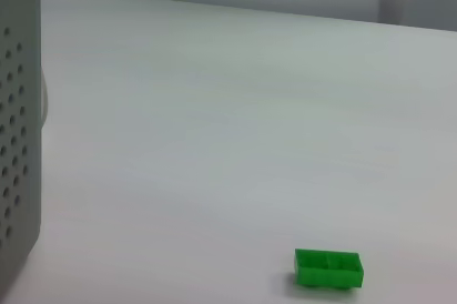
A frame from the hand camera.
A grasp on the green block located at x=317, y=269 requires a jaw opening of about 16 mm.
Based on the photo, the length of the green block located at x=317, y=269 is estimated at 32 mm.
